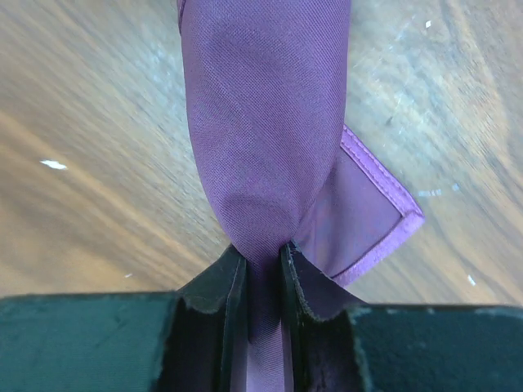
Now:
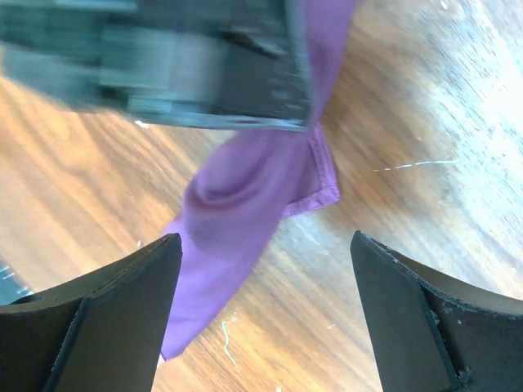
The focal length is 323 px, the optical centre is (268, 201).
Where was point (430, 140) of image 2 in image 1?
[416, 174]
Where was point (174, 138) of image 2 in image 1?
[105, 180]
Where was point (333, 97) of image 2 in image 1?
moved
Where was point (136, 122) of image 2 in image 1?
[47, 162]
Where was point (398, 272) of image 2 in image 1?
on the gripper
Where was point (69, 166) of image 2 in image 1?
out of view
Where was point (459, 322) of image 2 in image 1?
on the gripper
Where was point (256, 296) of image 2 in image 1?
hidden
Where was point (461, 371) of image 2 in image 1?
on the gripper
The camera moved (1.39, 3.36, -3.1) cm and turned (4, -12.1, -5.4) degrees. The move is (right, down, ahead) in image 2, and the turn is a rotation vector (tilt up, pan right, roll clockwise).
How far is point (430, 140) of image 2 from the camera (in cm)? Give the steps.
In image 1: (416, 174)
Lens distortion: small
With the camera's turn undone = (416, 174) rotated by (-4, 12.1, 5.4) degrees = (510, 214)
Parallax in x = 510 - 430 = 80 px
Pixels from centre = 510 - 268 = 242 px
Depth = (focal length * move right - pixels from centre * move ahead) / parallax = (323 * 1.39 - 242 * (-3.1)) / 80 = (448.97 - (-750.2)) / 80 = 1199.17 / 80 = 15.0 cm
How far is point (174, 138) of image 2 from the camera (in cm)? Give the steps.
In image 1: (105, 180)
Lens distortion: small
With the camera's turn undone = (105, 180) rotated by (-4, 12.1, 5.4) degrees = (185, 192)
Parallax in y = 192 - 138 = 54 px
Pixels from centre = 192 - 201 = -9 px
Depth = (focal length * move down - pixels from centre * move ahead) / parallax = (323 * 3.36 - (-9) * (-3.1)) / 54 = (1085.28 - 27.9) / 54 = 1057.38 / 54 = 19.6 cm
